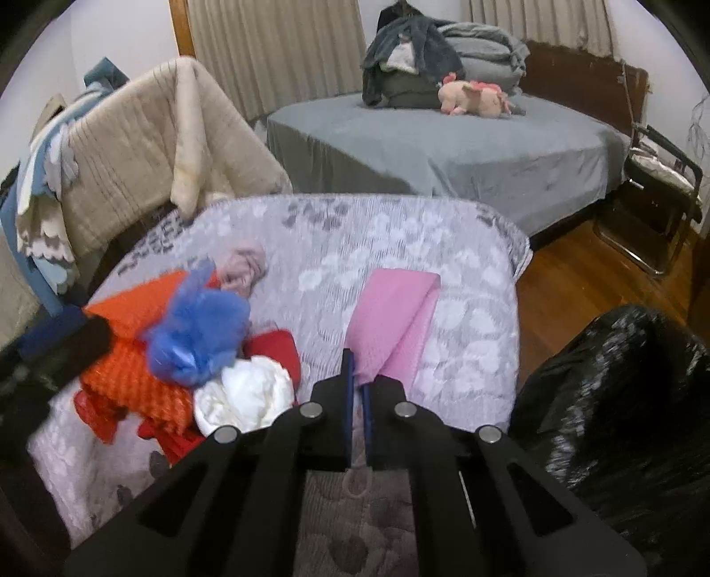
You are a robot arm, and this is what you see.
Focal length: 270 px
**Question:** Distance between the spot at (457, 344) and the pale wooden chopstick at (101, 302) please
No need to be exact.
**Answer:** No pale wooden chopstick in view

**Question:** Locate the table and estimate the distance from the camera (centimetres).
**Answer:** (399, 231), 27 cm

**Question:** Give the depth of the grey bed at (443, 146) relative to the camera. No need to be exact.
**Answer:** Approx. 54 cm

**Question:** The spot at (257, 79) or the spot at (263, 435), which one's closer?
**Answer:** The spot at (263, 435)

